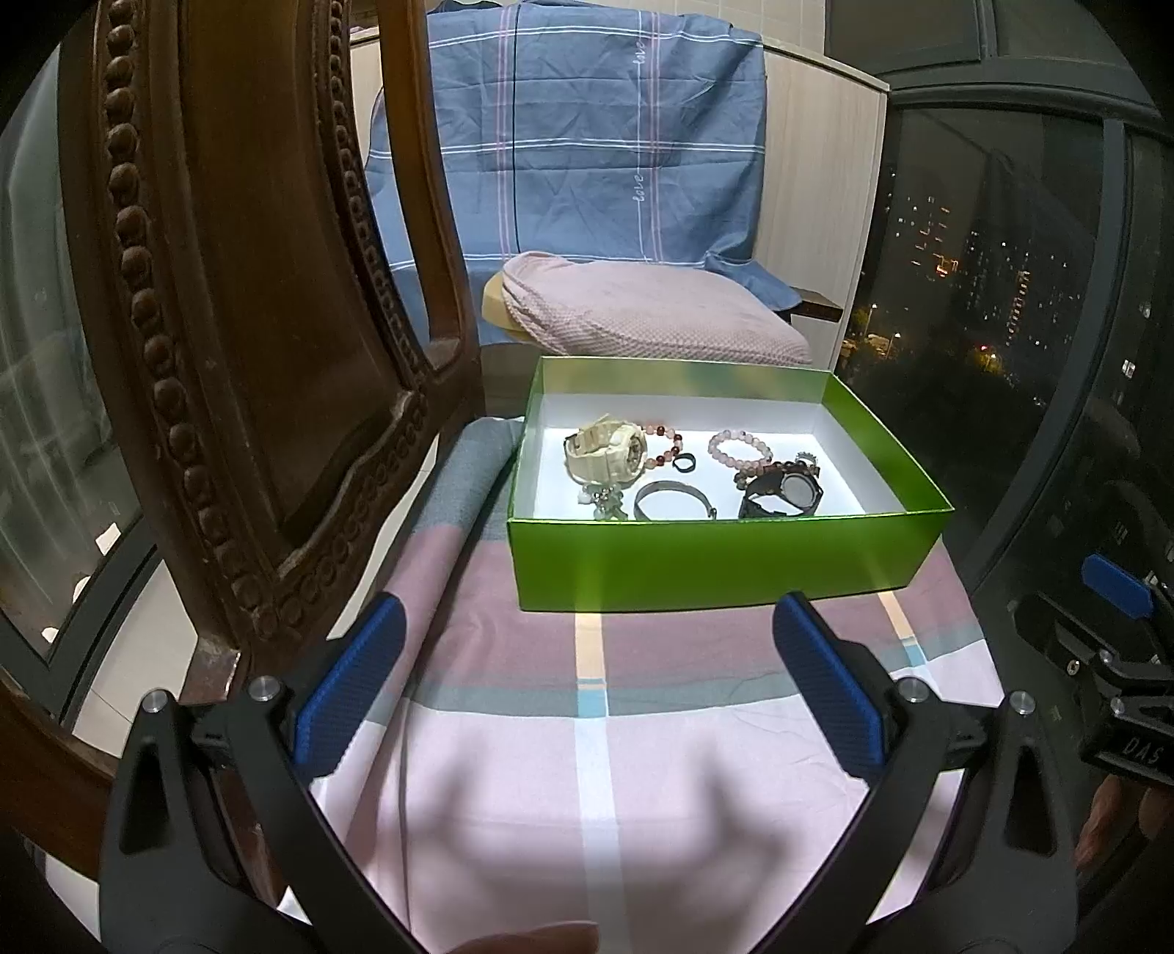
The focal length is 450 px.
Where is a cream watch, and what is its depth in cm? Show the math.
Location: (605, 452)
Edges: (564, 450), (646, 450)
Apparent size = 646 - 564 = 82 px
Physical size ≈ 6.4 cm
Distance from the camera = focal length * physical size / apparent size = 450 * 6.4 / 82 = 35.1 cm
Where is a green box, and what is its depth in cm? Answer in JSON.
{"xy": [585, 564], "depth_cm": 22.6}
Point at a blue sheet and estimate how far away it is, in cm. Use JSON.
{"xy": [596, 130], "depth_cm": 81.2}
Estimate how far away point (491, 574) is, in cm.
27.2
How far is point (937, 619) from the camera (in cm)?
23.2
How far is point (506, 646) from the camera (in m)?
0.23
